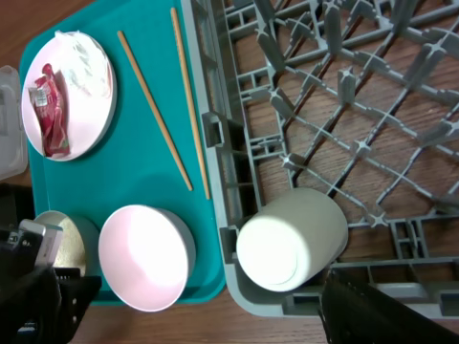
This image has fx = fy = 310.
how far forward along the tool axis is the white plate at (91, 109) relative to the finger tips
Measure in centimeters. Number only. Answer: 36.6
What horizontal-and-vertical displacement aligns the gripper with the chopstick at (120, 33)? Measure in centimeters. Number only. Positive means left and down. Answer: (+9.7, -6.6)
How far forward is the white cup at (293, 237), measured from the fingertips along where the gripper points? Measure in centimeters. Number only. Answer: 10.1
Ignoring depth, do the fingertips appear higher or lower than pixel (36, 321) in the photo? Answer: higher
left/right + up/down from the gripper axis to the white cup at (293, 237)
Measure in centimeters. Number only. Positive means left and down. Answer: (-7.0, +5.7)
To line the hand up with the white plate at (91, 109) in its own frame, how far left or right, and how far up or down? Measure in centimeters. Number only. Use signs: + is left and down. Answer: (+14.3, +3.3)
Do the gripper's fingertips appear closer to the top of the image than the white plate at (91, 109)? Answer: no
